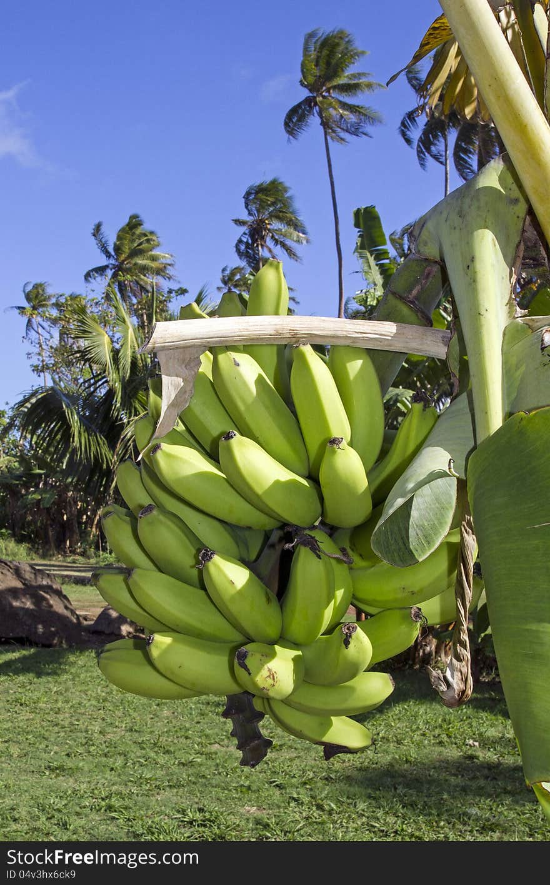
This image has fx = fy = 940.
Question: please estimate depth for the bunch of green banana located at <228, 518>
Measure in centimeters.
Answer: Around 107.6 centimeters.

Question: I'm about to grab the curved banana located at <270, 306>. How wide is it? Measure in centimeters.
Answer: About 4.5 centimeters.

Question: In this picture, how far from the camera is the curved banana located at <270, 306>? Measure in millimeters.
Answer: Close to 1090 millimeters.

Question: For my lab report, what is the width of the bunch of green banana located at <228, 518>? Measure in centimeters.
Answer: Probably around 38.9 centimeters.

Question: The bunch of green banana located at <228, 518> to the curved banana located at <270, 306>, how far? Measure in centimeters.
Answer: Straight line: 24.8 centimeters.

